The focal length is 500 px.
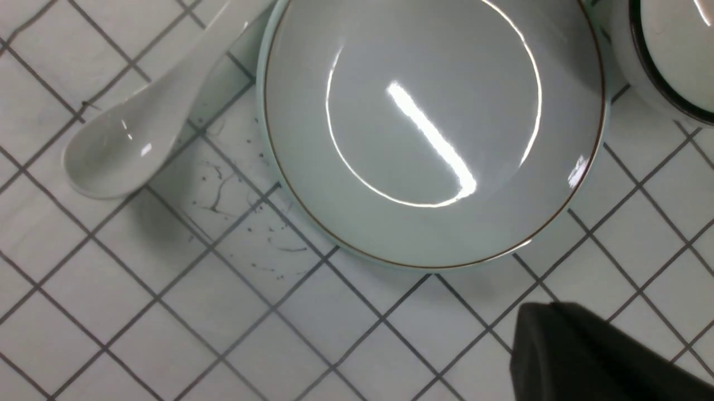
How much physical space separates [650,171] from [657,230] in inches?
1.44

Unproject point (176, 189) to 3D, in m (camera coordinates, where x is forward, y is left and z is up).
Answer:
(0.276, 0.104, 0.011)

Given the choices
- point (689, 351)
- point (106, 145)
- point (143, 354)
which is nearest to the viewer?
point (106, 145)

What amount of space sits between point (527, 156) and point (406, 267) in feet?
0.311

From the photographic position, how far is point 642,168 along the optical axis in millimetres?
308

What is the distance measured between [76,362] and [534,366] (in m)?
0.274

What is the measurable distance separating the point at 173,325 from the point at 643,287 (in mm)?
281

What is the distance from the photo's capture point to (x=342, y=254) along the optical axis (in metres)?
0.291

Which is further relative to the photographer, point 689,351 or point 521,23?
point 689,351

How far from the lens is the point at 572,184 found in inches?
11.17

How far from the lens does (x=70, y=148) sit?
0.247 metres

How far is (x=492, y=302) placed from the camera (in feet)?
0.998

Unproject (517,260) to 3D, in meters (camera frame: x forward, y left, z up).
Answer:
(0.304, -0.091, -0.031)

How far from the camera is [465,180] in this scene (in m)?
0.288

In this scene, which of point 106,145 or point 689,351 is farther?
point 689,351

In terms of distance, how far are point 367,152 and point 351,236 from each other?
4.8 cm

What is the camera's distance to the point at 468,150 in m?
0.288

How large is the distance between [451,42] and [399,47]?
0.029m

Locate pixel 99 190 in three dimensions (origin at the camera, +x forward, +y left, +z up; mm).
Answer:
(249, 131, 10)

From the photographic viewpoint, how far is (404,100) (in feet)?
0.924

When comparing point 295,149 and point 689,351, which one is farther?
point 689,351

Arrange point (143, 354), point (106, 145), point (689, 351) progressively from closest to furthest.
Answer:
1. point (106, 145)
2. point (143, 354)
3. point (689, 351)

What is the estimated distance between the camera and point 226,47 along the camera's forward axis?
26.6 cm
